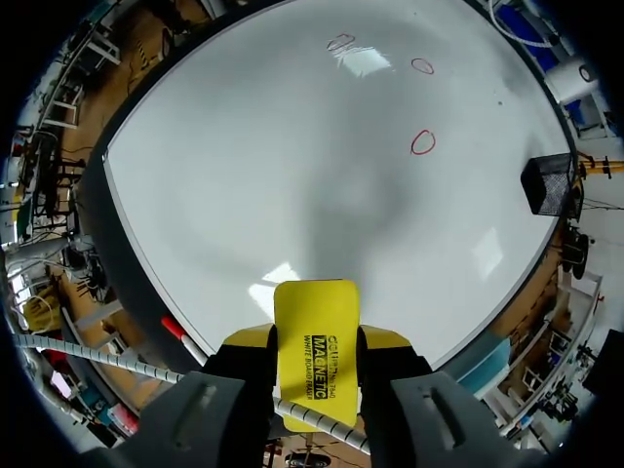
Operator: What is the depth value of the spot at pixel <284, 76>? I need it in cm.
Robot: 17.2 centimeters
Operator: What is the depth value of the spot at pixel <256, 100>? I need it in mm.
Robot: 176 millimeters
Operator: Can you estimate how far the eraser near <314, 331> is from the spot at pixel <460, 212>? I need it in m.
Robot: 0.202 meters
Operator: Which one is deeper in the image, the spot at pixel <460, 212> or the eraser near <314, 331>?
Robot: the spot at pixel <460, 212>
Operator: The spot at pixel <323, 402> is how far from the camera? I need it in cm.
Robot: 8.4 centimeters
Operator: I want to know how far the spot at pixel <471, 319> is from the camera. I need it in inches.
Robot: 8.1 inches
